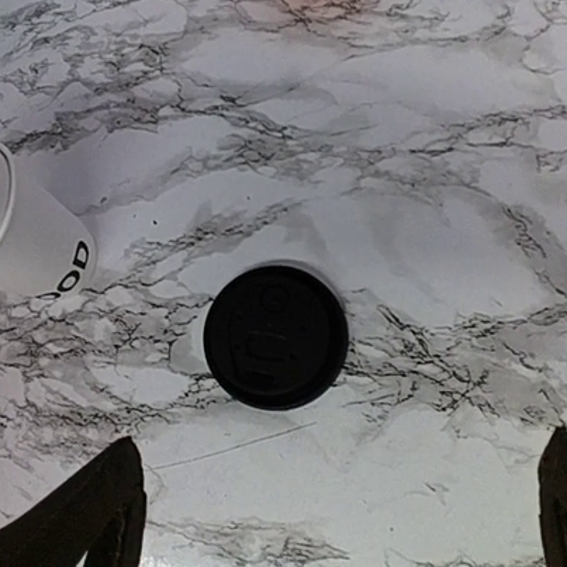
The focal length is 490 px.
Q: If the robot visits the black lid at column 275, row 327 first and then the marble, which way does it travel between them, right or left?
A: right
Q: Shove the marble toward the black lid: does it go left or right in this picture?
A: left
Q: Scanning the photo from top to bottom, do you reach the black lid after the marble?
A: yes
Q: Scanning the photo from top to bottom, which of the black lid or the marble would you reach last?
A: the black lid
